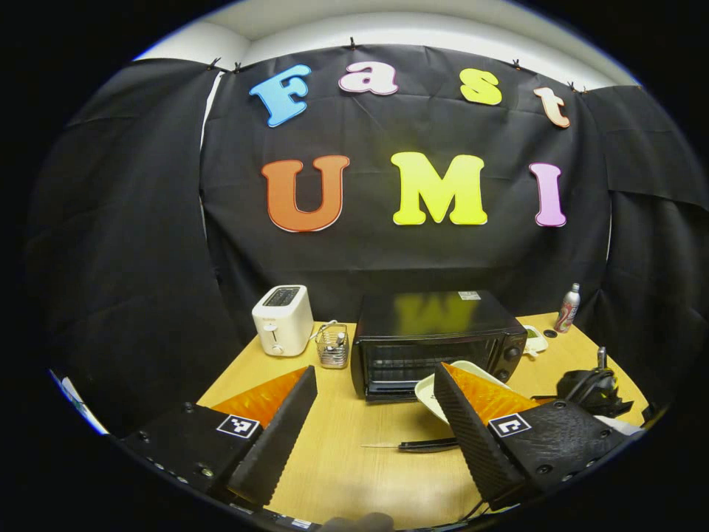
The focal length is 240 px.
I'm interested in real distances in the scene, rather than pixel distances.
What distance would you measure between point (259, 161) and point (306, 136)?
21.0 centimetres

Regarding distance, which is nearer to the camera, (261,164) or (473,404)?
(473,404)

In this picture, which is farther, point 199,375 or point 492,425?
point 199,375

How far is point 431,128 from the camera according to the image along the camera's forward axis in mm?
712

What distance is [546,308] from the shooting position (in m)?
0.802

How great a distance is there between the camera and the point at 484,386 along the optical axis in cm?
9.9

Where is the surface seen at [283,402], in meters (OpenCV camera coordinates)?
(-0.037, 0.075, 0.094)

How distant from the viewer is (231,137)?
0.742 meters

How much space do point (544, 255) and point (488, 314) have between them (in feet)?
2.031

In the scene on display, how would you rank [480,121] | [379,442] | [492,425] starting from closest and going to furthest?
[492,425] → [379,442] → [480,121]

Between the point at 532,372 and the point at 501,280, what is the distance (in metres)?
0.469

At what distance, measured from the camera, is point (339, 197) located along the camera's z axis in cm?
80.3

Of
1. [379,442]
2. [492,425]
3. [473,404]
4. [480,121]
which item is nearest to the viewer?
[492,425]

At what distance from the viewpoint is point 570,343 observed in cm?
47.0

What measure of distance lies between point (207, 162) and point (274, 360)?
0.902 m

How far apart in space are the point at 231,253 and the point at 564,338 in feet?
4.185

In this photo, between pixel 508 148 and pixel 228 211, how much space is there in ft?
3.739

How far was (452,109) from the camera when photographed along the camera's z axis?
2.224ft

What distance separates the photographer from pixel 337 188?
79.7 centimetres

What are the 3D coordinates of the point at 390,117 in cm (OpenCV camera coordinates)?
(11.5, -63.5, 71.6)

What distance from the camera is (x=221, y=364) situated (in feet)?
2.676

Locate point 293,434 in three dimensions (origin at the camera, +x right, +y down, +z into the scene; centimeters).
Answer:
(-3.4, 9.4, 8.6)

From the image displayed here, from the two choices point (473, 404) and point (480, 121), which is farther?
point (480, 121)
